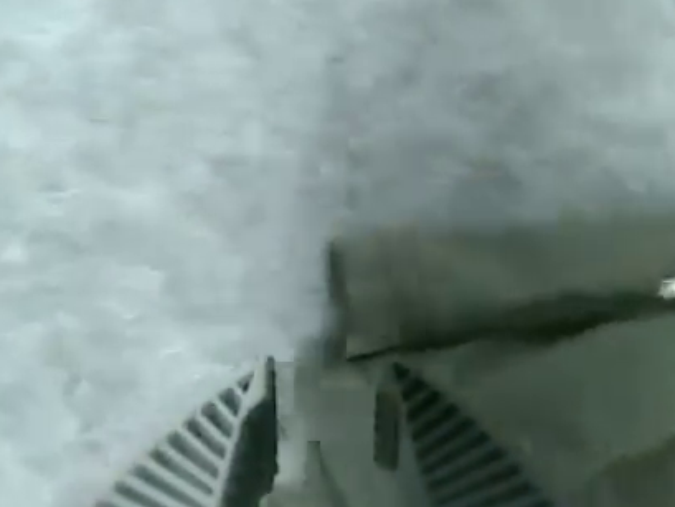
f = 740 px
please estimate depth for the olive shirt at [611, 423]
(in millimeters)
174
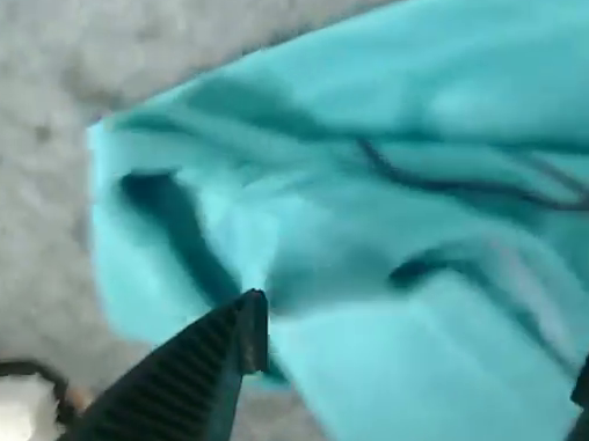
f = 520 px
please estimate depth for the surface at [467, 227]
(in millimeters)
131
